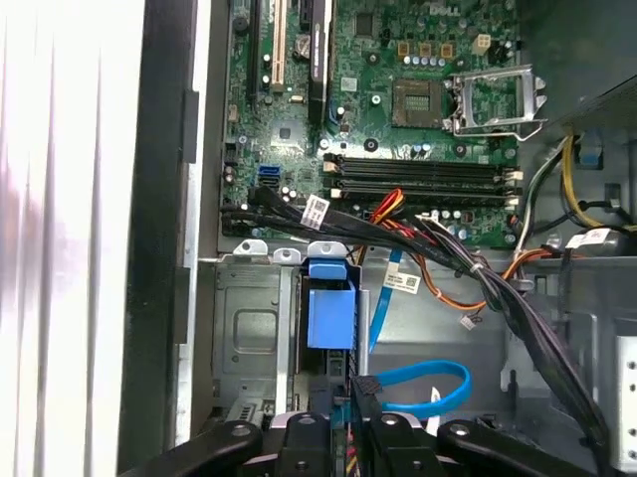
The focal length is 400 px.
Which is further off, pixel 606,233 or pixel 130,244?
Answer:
pixel 606,233
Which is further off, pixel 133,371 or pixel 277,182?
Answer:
pixel 277,182
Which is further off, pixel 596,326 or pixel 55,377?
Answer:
pixel 55,377
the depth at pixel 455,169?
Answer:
32.2 centimetres
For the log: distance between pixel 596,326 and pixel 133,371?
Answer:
25.4 centimetres
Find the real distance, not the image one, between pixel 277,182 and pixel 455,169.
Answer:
14.5 centimetres
